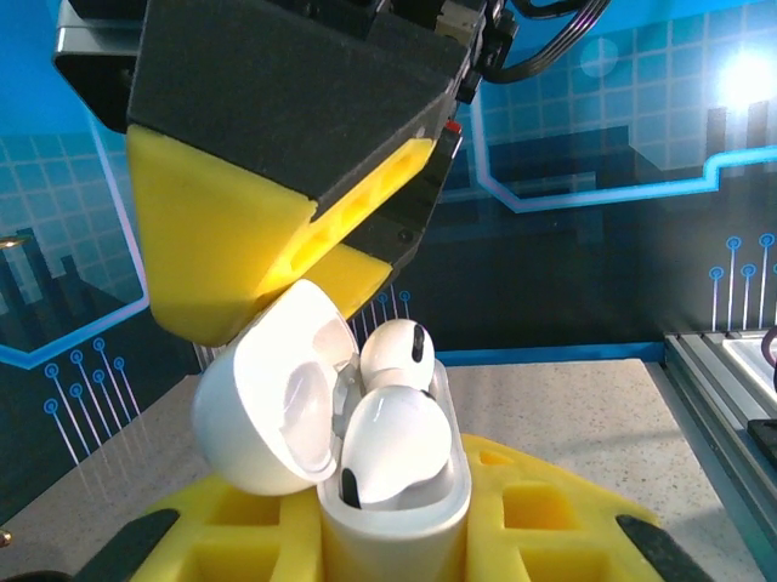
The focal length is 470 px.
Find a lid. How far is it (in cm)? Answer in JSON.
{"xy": [262, 424], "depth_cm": 5.5}
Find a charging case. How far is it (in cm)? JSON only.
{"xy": [279, 394], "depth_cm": 6.3}
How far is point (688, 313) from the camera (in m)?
0.644
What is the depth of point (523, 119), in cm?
61.6
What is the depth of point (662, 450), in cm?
45.0
